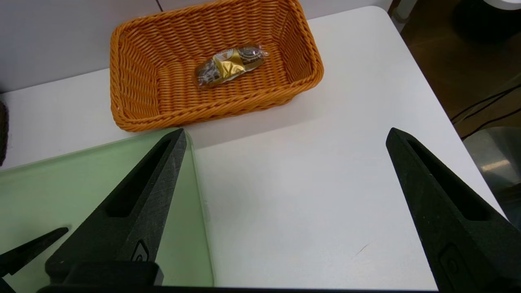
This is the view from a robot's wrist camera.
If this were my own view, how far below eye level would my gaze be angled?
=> 67°.
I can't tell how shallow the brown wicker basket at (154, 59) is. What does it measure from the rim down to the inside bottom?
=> 8.3 centimeters.
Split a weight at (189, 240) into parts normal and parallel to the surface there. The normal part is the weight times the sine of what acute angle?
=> 89°.
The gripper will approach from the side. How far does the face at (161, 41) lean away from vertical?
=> 12°.
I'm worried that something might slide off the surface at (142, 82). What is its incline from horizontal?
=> 71°.
